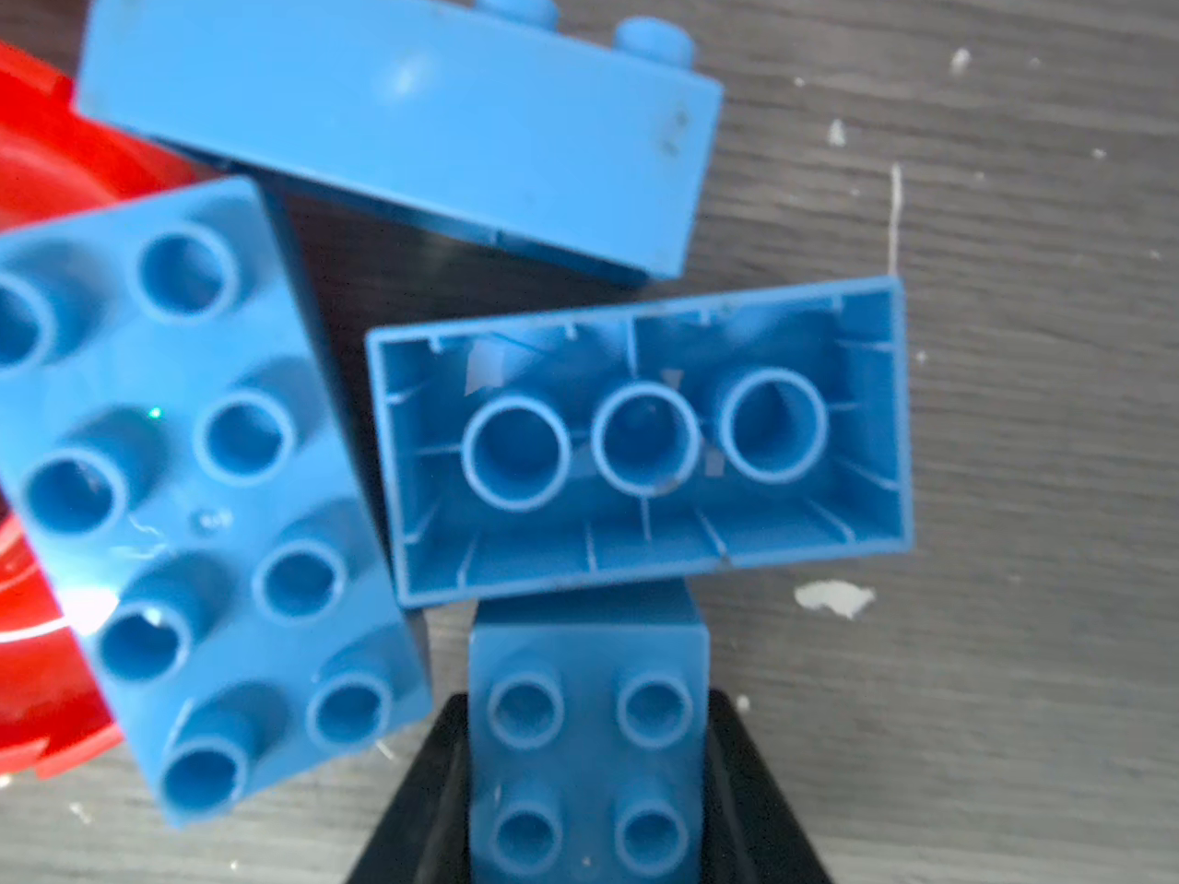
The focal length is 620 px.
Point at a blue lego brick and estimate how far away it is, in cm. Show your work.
Position in the image: (119, 331)
Endpoints: (77, 215), (328, 757)
Span in pixels = sqrt((328 - 77)**2 + (757 - 215)**2) = 597 px
True span ~ 6.0 cm
Depth = focal length * true span / span in pixels = 620 * 6.0 / 597 = 6.2 cm
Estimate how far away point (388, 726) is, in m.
0.07
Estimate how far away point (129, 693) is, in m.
0.07
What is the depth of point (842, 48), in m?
0.09
